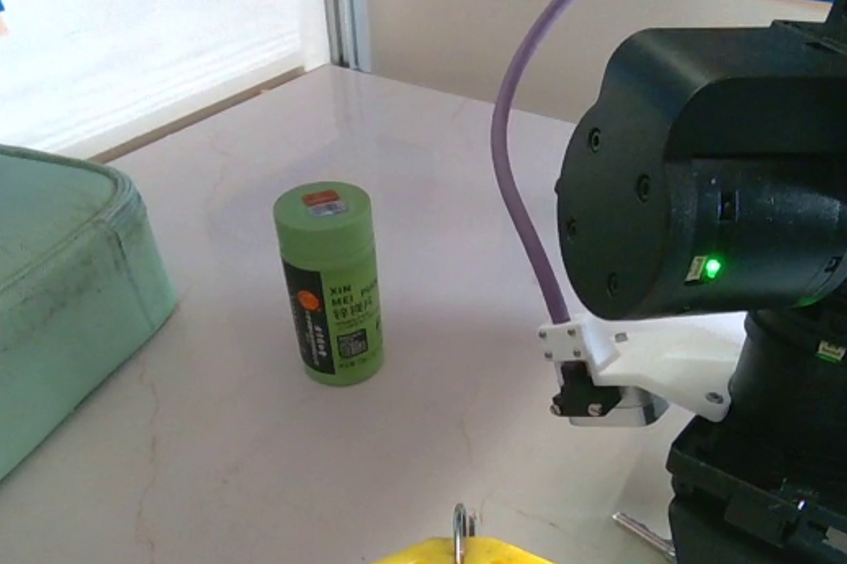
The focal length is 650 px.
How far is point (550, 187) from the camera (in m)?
0.559
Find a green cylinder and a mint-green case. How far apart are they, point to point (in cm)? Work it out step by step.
Green cylinder: pixel (324, 219), depth ≈ 31.6 cm
Mint-green case: pixel (48, 286), depth ≈ 32.1 cm
Difference in the image plane ≈ 14.4 cm
Depth difference = 32.1 - 31.6 = 0.5 cm
Total distance = sqrt(difference in the image plane^2 + depth difference^2) = sqrt(14.4^2 + 0.5^2) = 14.4 cm
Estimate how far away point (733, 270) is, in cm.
14.6
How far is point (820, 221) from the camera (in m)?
0.147
